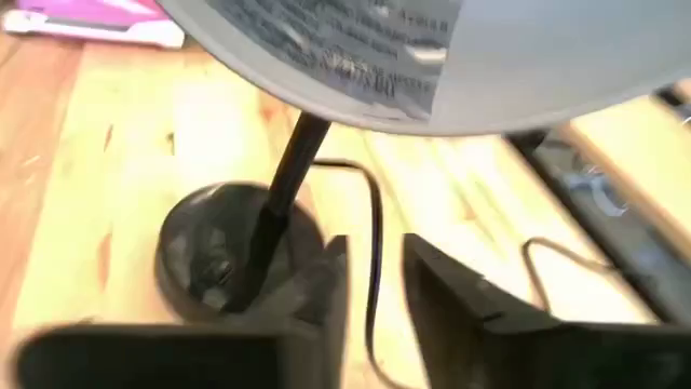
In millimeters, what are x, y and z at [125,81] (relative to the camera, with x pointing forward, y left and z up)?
(376, 237, 119)

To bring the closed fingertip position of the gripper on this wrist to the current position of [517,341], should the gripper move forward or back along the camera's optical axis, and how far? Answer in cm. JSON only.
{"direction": "back", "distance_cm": 6.0}

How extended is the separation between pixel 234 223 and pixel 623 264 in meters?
0.521

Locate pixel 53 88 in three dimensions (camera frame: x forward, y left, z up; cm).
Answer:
(33.3, 27.9, 9.9)

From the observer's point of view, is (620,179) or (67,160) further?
(620,179)

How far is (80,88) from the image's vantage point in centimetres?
34.5

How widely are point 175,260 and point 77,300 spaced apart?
6.6 centimetres

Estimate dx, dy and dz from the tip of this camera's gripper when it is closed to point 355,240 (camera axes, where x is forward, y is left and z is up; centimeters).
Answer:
(23.8, 0.0, -2.9)

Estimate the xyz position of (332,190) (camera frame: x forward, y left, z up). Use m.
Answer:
(0.378, 0.014, 0.001)

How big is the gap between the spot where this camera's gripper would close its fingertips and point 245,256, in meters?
0.174

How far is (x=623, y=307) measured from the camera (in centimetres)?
43.9

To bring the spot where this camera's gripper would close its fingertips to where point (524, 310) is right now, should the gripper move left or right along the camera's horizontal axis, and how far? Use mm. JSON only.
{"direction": "right", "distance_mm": 22}

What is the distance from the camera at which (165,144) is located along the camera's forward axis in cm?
33.8

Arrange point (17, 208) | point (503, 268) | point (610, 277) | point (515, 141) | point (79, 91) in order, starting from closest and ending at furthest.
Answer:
point (17, 208), point (79, 91), point (503, 268), point (610, 277), point (515, 141)

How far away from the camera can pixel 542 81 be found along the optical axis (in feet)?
0.297

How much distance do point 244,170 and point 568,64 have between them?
1.010ft

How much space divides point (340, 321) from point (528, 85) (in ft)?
0.250

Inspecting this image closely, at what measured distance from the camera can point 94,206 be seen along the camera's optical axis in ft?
0.888

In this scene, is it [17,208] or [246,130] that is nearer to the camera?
[17,208]

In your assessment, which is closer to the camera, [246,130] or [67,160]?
[67,160]

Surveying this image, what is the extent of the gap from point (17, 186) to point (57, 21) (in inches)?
8.57

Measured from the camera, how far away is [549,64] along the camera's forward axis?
0.090 m

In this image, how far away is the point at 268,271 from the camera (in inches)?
10.20

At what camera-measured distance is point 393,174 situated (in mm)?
438

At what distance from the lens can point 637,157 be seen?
63.2cm

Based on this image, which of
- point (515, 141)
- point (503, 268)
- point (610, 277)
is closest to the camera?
point (503, 268)
